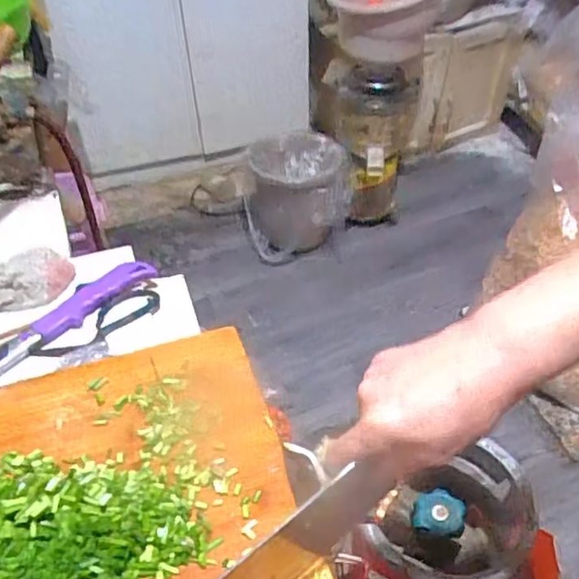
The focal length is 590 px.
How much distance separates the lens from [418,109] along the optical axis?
196.5 centimetres

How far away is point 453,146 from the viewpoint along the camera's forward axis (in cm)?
222.5

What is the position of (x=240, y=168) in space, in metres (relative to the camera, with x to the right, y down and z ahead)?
(-0.158, -0.392, 1.986)

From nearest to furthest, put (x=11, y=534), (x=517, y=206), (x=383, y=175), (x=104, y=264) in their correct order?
(x=11, y=534) < (x=104, y=264) < (x=383, y=175) < (x=517, y=206)

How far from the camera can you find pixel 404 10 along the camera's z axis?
4.892 ft

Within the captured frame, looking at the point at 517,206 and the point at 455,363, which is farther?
the point at 517,206

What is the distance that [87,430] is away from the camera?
1.612ft

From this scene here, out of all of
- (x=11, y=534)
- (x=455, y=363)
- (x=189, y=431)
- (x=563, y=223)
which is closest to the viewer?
(x=455, y=363)

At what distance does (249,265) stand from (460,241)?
70.8 centimetres

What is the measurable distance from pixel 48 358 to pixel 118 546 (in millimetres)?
364

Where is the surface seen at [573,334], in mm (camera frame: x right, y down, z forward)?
(159, 25, 317)

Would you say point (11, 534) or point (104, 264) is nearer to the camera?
point (11, 534)

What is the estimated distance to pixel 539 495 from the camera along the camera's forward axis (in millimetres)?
1254

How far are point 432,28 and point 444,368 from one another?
5.596ft

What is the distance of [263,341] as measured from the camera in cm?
157.1

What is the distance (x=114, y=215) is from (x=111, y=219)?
17 millimetres

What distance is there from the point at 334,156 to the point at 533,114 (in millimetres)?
767

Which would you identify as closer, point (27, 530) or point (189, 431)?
point (27, 530)

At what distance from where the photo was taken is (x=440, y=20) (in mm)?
1810

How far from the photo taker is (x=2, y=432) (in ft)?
1.60

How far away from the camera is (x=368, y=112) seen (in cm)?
167.2

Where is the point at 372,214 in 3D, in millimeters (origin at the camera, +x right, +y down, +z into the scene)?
(261, -230, 1855)

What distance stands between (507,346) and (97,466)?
0.33 m
